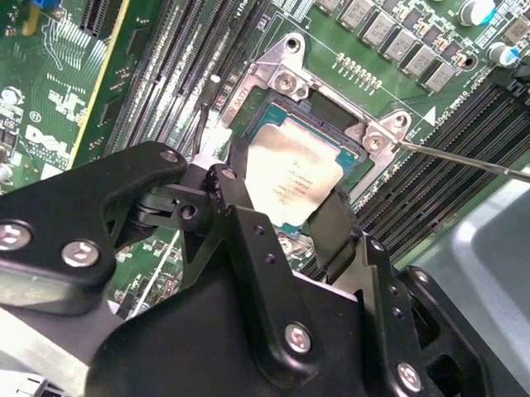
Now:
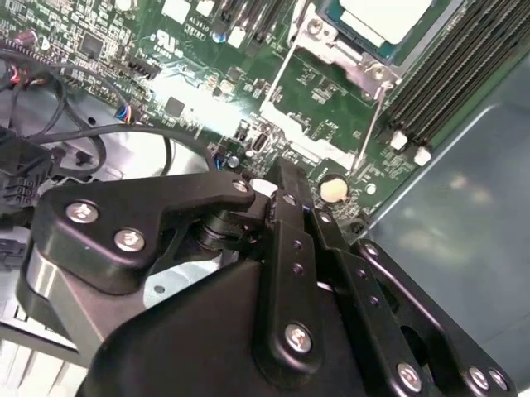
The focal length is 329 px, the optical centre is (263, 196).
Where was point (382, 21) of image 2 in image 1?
[279, 205]
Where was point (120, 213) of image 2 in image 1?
on the gripper
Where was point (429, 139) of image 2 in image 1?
hidden
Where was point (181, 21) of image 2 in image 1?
hidden
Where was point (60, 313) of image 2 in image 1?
on the gripper
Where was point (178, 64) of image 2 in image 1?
hidden
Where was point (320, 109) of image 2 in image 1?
hidden
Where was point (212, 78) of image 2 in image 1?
hidden
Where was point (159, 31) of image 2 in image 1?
hidden
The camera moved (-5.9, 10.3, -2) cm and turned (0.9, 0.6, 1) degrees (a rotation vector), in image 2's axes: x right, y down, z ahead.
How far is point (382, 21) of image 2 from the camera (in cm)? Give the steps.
In image 1: (279, 205)
Lens distortion: small
Without the rotation = (279, 205) rotated by (-0.9, -0.6, -1) degrees = (276, 210)
Disparity in y = 210 − 21 = 189 px
Pixels from centre = 210 − 196 = 14 px
Depth = (focal length × move down − pixels from centre × move ahead) / disparity = (329 × 10.3 − 14 × (-2)) / 189 = (3388.7 − (-28)) / 189 = 3416.7 / 189 = 18.1 cm
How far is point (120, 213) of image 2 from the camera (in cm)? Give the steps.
In image 1: it moves with the camera, so can't triangulate
Depth by eye ≈ 7.4 cm
